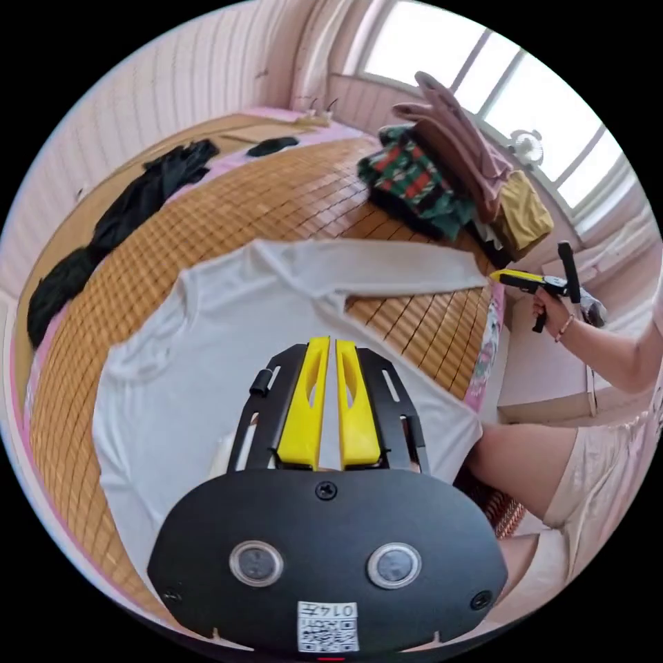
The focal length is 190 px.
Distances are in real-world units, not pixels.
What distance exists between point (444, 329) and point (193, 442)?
0.54 metres

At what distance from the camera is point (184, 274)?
0.30 meters

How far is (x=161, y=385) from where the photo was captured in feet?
0.82

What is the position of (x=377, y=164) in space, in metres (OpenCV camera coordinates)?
(0.121, -0.479, 0.402)

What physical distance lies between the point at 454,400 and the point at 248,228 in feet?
1.94

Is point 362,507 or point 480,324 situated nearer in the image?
point 362,507

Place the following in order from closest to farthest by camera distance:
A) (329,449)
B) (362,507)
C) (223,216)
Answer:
(362,507)
(329,449)
(223,216)

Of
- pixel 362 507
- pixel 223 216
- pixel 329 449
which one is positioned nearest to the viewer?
pixel 362 507

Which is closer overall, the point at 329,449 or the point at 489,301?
the point at 329,449

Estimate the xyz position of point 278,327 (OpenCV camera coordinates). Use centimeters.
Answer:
(-9.5, -1.8, 32.9)

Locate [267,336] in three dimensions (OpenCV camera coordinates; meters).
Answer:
(-0.112, -0.002, 0.320)

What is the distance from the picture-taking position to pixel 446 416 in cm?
32.9

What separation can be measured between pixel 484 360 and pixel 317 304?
0.45 m

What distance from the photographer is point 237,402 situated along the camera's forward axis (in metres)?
0.28

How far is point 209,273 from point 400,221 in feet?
1.74

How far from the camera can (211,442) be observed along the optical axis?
0.803ft

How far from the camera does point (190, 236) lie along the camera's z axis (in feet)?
1.15

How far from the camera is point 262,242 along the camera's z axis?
378 mm

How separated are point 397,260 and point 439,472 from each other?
0.48 meters

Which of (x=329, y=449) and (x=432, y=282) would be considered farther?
(x=432, y=282)

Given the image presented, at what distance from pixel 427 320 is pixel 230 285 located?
417 mm

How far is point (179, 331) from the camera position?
0.935 ft

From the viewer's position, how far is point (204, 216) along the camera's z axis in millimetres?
376
